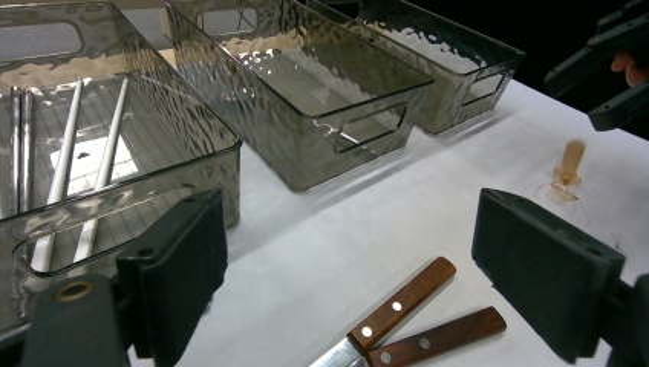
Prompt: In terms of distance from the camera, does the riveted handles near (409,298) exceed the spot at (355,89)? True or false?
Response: false

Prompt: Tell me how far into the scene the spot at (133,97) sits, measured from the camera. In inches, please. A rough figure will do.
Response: 13 in.

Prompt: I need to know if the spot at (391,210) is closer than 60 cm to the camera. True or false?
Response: true

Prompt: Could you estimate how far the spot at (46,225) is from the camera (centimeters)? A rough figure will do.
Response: It's roughly 15 cm from the lens.

